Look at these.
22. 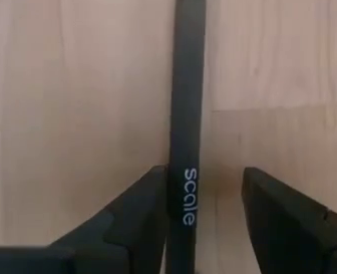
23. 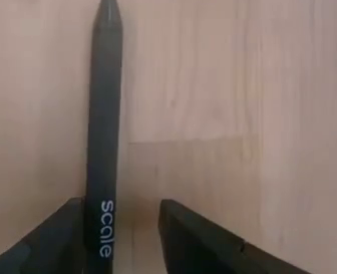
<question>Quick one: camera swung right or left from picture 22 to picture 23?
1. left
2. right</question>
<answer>2. right</answer>
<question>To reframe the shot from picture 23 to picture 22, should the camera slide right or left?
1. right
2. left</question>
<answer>2. left</answer>
